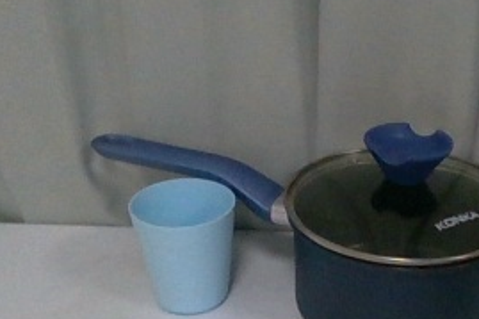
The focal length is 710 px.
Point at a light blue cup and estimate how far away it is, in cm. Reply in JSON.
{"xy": [202, 280], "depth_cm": 52.8}
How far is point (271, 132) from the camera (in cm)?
58.3
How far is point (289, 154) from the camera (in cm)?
59.5
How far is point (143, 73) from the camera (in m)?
0.55
